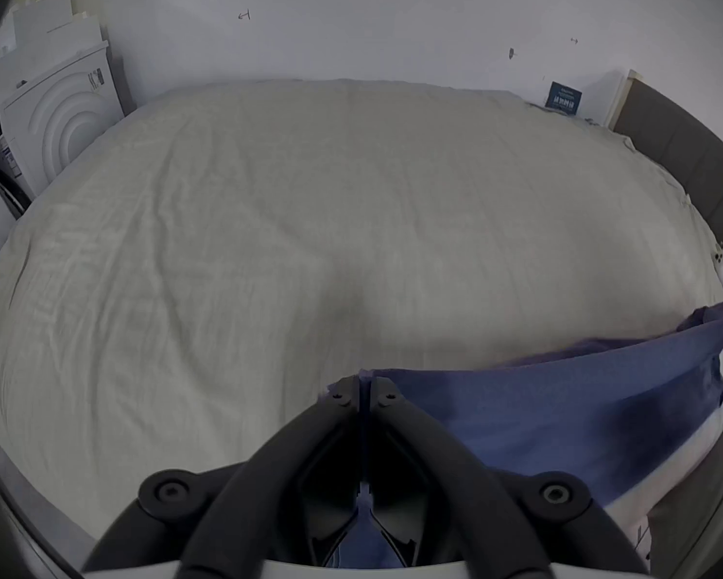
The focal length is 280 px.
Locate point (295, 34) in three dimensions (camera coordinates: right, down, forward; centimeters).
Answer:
(-23.5, -86.3, 64.9)

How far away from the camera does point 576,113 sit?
792 mm

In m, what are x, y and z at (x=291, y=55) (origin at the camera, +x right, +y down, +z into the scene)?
(-0.254, -0.816, 0.713)

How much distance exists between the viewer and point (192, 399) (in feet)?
0.659

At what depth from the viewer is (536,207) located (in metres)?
0.357

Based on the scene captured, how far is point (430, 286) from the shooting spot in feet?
0.909

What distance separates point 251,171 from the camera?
14.68 inches

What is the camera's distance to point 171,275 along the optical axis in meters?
0.266

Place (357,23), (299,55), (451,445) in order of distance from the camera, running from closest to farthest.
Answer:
(451,445) < (357,23) < (299,55)

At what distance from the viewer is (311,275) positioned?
278 mm

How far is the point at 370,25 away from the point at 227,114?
591 mm

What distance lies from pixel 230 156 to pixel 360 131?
244 millimetres

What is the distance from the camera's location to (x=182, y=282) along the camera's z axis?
0.864ft

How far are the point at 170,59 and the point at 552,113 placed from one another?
59.49 inches

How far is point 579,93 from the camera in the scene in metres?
0.713

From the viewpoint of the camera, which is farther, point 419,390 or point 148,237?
point 148,237

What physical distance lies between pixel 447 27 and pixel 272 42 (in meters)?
0.620

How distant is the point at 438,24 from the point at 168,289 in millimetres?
1069

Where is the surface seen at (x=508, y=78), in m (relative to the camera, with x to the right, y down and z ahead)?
(0.570, -0.793, 0.737)

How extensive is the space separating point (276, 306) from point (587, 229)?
0.469 metres

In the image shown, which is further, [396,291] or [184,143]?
[184,143]

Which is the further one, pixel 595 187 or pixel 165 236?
pixel 595 187

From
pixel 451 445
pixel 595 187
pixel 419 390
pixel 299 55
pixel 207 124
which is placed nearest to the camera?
pixel 451 445
